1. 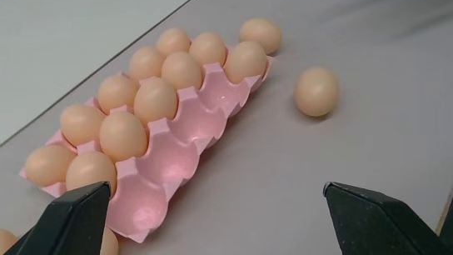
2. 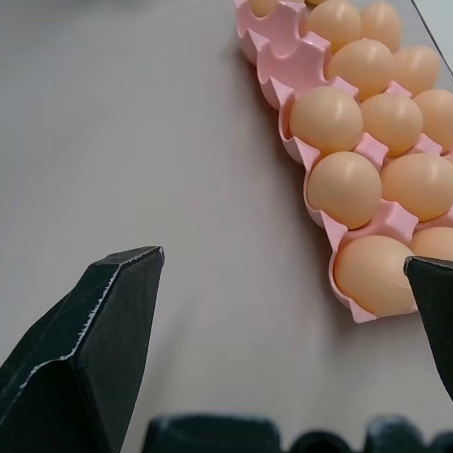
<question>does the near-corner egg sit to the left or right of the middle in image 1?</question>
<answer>left</answer>
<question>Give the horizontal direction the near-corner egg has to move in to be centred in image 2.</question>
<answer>left</answer>
